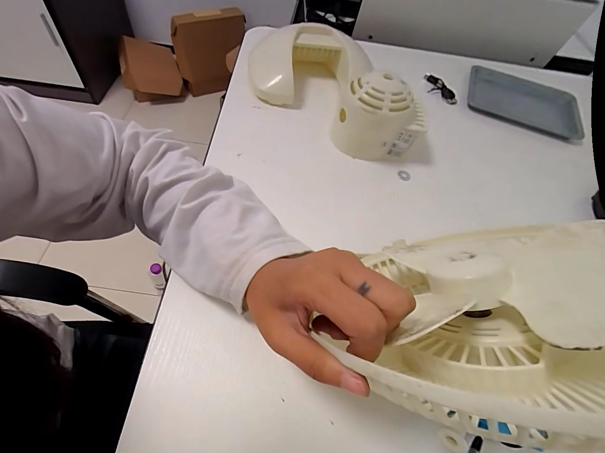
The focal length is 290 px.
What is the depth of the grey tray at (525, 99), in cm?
46.6
